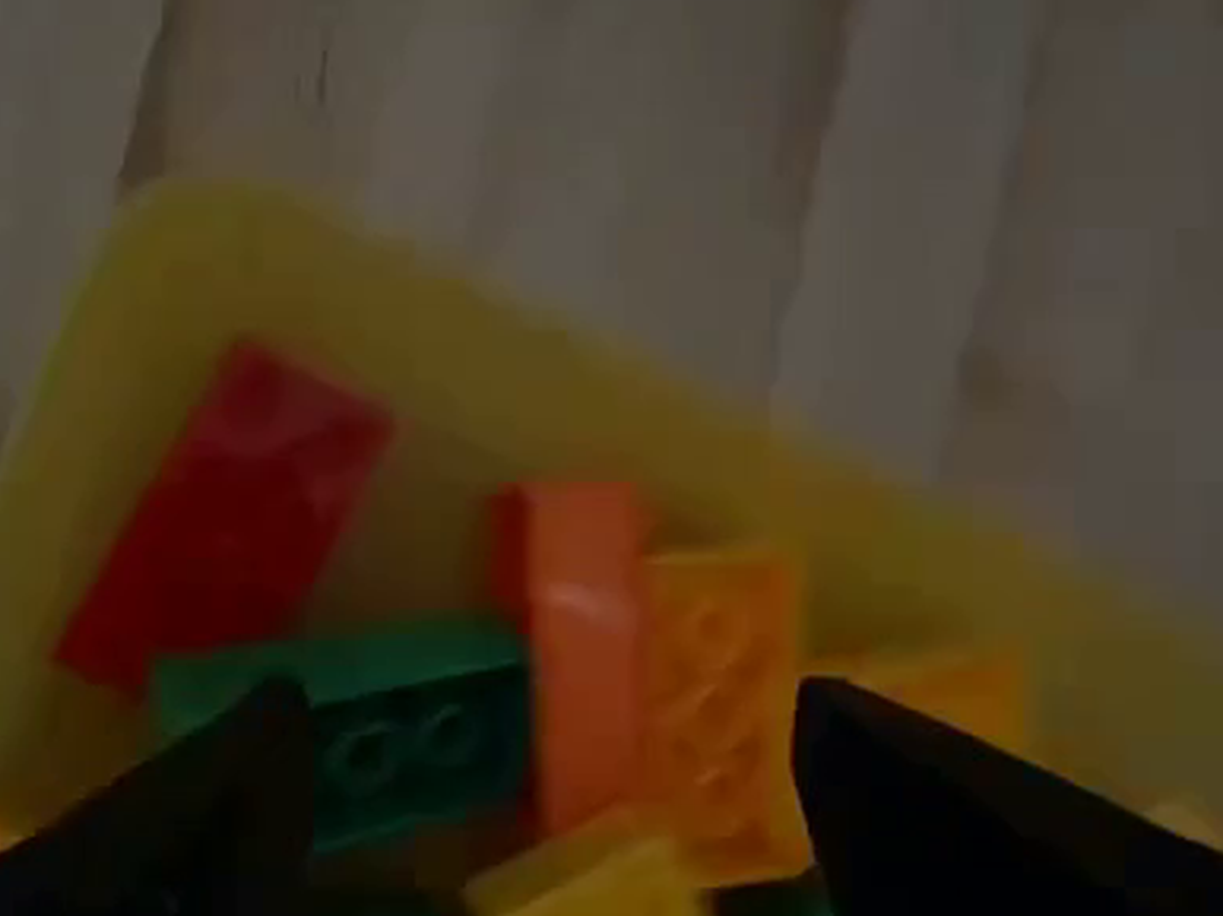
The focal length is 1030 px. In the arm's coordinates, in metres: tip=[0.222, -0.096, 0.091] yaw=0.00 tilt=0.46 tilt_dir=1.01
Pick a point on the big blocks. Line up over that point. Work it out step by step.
Big blocks: at (543, 752)
Going straight down, the gripper lands at: (439, 684)
Offset right in the image: about 0.018 m
Offset up in the image: about -0.012 m
Image right, in the arm's axes = (cos(yaw), sin(yaw)) = (cos(0.00), sin(0.00)) = (1.000, 0.000)
Image up, in the arm's axes = (-sin(yaw), cos(yaw)) = (0.000, 1.000)
Move = offset right * image right + offset up * image up = 0.018 * (1.000, 0.000) + (-0.012) * (0.000, 1.000) = (0.018, -0.012) m
Target = tip + move = (0.222, -0.096) + (0.018, -0.012) = (0.240, -0.108) m
Distance to move = sqrt(0.018^2 + (-0.012)^2) = 0.022 m
Lined up already (within 0.02 m)? 0.022 >= 0.02, so no
